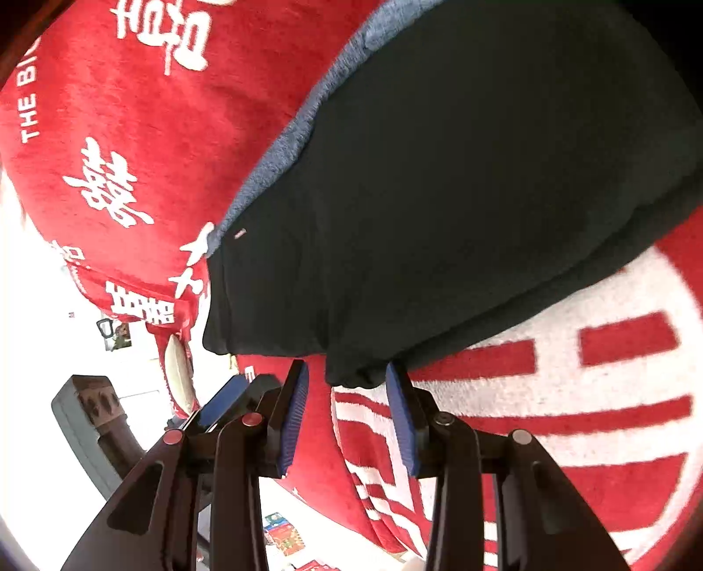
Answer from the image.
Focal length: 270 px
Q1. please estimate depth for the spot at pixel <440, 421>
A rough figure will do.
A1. Its depth is about 8 centimeters.

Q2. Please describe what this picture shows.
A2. A robot gripper reaches toward a folded black garment with a grey edge, lying on red fabric printed with white Chinese characters.

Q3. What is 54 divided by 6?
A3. 9

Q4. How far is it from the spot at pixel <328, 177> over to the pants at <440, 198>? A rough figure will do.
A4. Roughly 9 centimeters in a straight line.

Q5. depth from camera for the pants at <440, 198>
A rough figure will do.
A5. Approximately 10 centimeters.

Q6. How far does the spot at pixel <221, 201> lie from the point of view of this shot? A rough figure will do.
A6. It's roughly 38 centimeters from the lens.

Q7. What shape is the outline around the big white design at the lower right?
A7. Round, like a circle

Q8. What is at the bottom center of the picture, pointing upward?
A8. Two black gripper fingers

